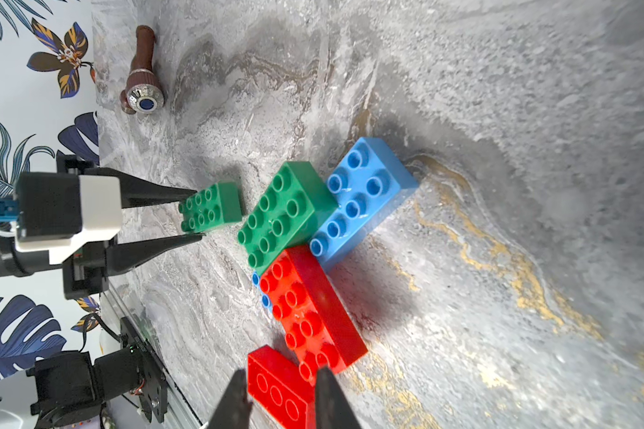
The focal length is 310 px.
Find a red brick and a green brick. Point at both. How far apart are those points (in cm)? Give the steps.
Red brick: pixel (310, 309), depth: about 15.9 cm
Green brick: pixel (282, 215), depth: about 16.9 cm
Gap in the image plane: about 4.8 cm
Depth gap = 16.9 - 15.9 = 1.0 cm
Straight-line distance = sqrt(gap in the image plane^2 + depth gap^2) = sqrt(4.8^2 + 1.0^2) = 4.9 cm
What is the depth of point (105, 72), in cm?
53.3
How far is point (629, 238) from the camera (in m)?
0.10
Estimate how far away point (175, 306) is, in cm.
39.5
